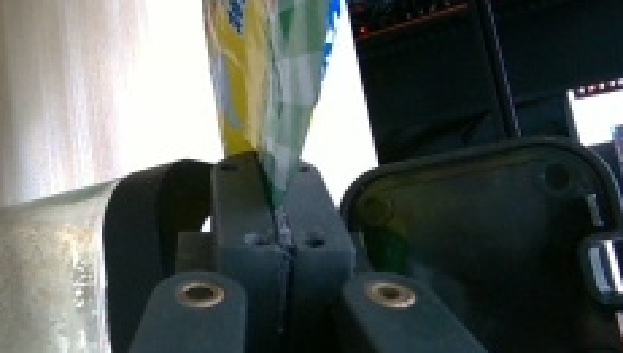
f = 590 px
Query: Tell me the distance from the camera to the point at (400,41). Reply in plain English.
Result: The point at (400,41) has a depth from the camera of 7.0 feet.
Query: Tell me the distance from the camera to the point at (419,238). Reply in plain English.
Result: The point at (419,238) has a depth from the camera of 0.6 feet.
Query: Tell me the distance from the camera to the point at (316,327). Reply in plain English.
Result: The point at (316,327) has a depth from the camera of 0.3 feet.
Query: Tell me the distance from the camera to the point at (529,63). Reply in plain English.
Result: The point at (529,63) has a depth from the camera of 6.0 feet.
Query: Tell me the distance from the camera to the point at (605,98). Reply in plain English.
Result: The point at (605,98) has a depth from the camera of 5.6 feet.
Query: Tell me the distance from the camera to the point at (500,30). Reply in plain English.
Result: The point at (500,30) has a depth from the camera of 6.5 feet.
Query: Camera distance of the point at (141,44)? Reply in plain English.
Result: The point at (141,44) has a depth from the camera of 0.9 feet.
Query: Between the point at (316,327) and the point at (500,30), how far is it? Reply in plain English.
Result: The straight-line distance between the point at (500,30) and the point at (316,327) is 6.7 feet.
